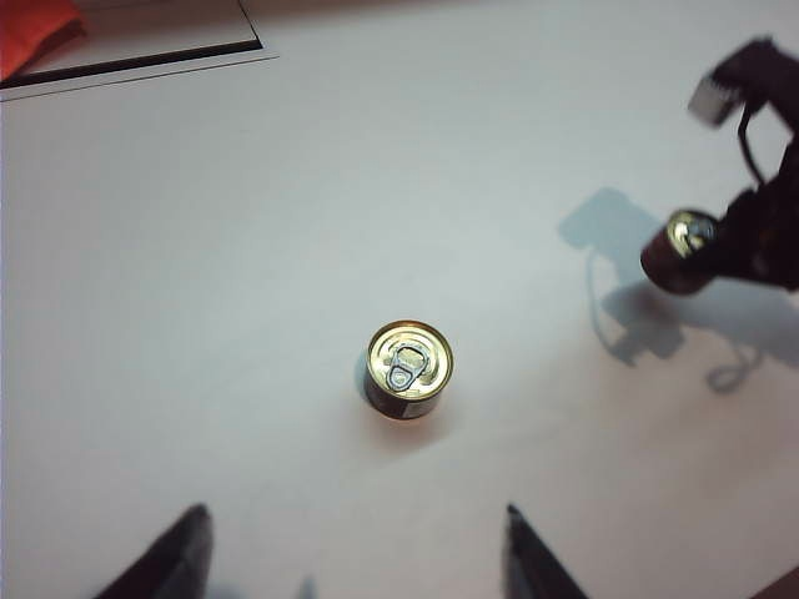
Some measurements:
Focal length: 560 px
open gripper how much for the can at (408, 356)?
A) 9.1 centimeters B) 2.7 centimeters C) 16.9 centimeters D) 4.9 centimeters
Answer: D
